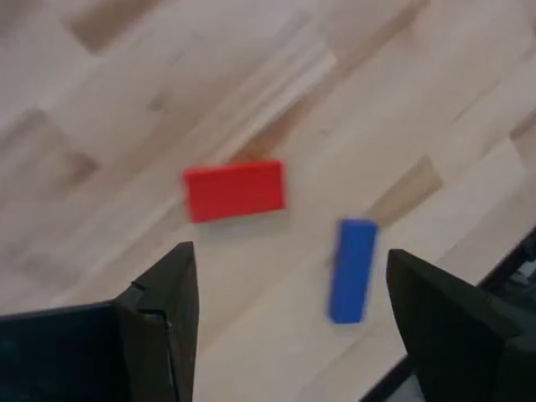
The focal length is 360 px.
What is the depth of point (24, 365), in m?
0.038
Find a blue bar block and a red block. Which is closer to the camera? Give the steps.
Blue bar block: at (359, 229), depth ≈ 26.1 cm
Red block: at (232, 190), depth ≈ 22.3 cm
Depths: 22.3 < 26.1
Closer: red block
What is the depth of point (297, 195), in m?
0.250
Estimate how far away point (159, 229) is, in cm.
22.7
